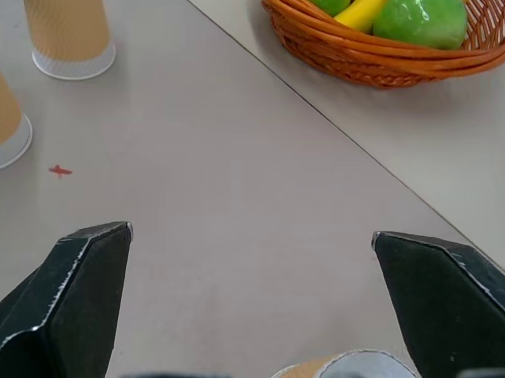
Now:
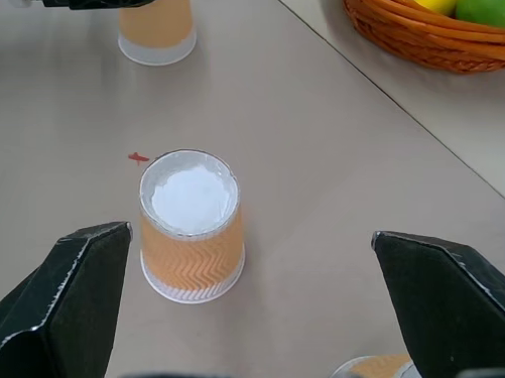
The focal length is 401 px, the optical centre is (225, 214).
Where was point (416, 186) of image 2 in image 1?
[345, 194]
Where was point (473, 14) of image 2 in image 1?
[388, 32]
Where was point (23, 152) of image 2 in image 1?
out of view
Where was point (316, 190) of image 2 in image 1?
[246, 199]
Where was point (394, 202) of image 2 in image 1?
[324, 209]
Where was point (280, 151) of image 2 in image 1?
[210, 162]
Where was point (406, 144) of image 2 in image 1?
[334, 154]
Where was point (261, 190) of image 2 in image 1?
[190, 201]
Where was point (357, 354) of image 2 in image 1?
[290, 364]
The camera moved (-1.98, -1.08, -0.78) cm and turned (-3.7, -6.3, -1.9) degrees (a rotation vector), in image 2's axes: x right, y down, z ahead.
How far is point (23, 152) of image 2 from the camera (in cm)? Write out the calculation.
Same point in image 1: out of view, so can't triangulate
Depth by eye ≈ 31.1 cm
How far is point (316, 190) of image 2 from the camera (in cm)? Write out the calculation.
Same point in image 1: (246, 199)
Lens distortion: small
With the camera's turn undone = (246, 199) rotated by (3.7, 6.3, 1.9) degrees = (292, 174)
Disparity in x = 292 - 316 = -24 px
Pixels from centre = 292 - 225 = 67 px
Depth = (focal length · move right - pixels from centre · move ahead) / disparity = (401 · (-1.98) - 67 · (-0.78)) / (-24) = (-793.98 - (-52.26)) / (-24) = -741.72 / (-24) = 30.9 cm
